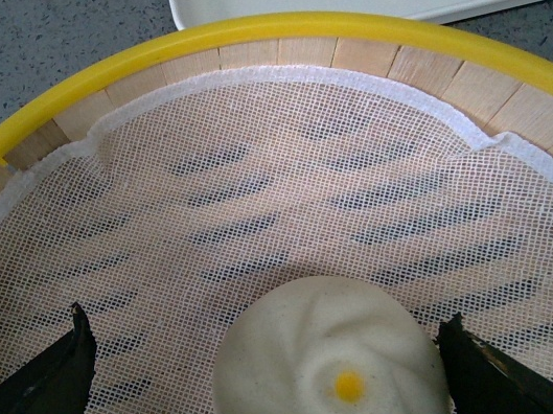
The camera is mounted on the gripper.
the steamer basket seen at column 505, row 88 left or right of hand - right
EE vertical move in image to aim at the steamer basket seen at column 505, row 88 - up
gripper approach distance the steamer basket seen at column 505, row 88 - 39 mm
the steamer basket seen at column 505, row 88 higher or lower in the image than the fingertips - higher
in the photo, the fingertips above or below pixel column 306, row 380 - above
